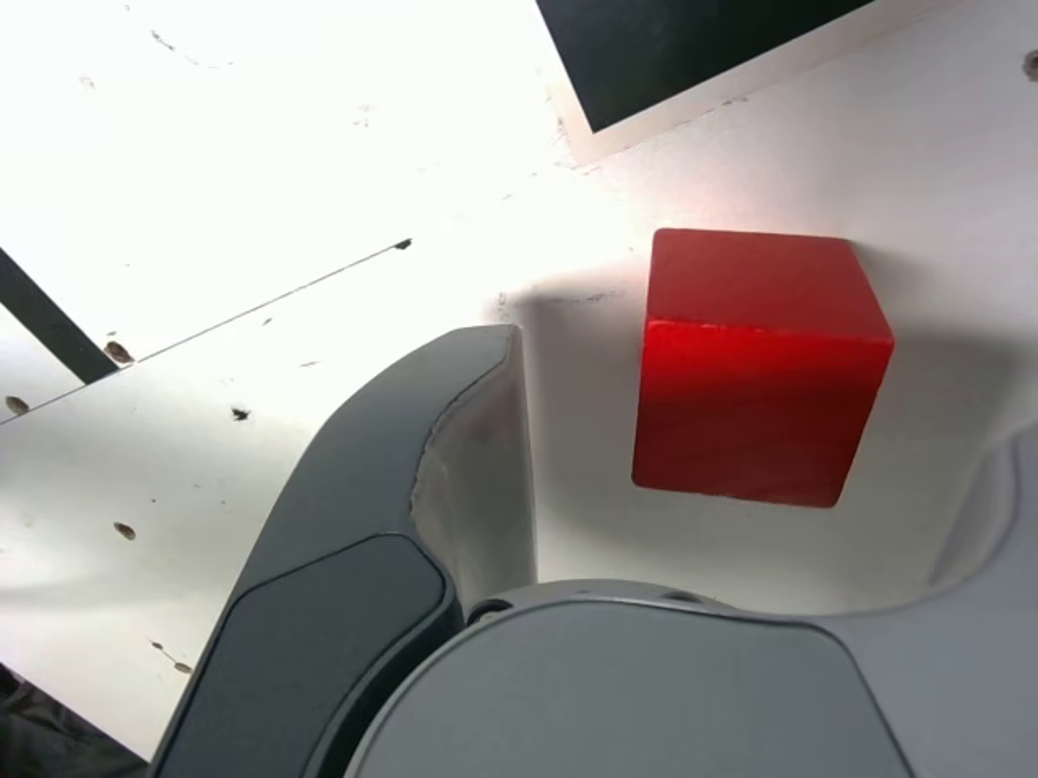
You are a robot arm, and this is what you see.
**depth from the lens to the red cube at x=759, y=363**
~4.1 in.

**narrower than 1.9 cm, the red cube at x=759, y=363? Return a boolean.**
False

